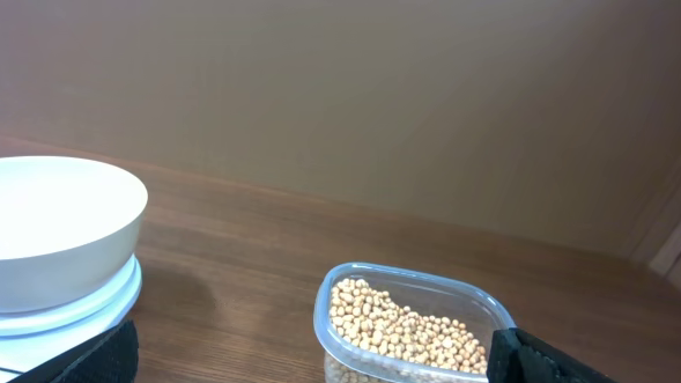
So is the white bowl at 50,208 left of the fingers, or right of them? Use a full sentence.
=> The white bowl at 50,208 is positioned to the gripper's left.
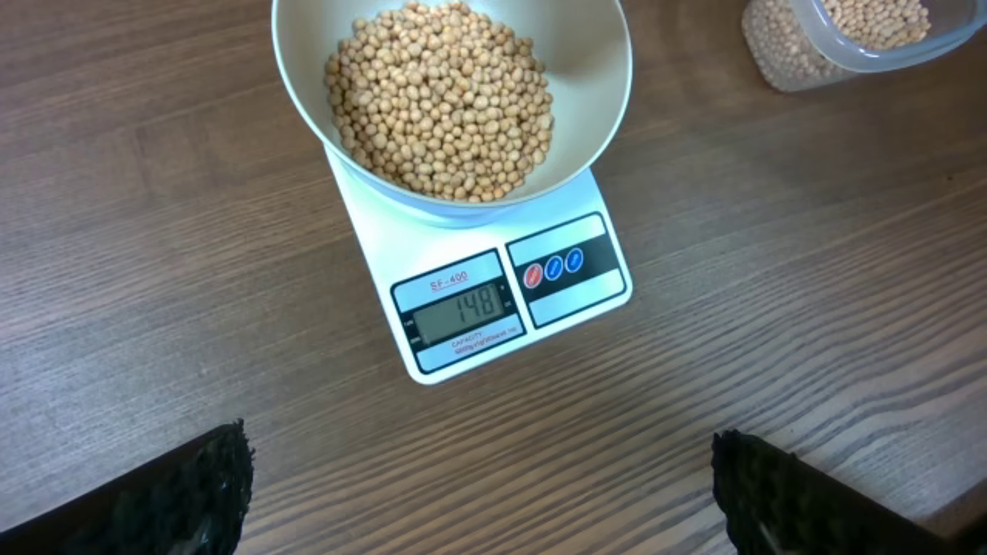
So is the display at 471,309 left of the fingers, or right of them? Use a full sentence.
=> The display at 471,309 is positioned to the gripper's left.
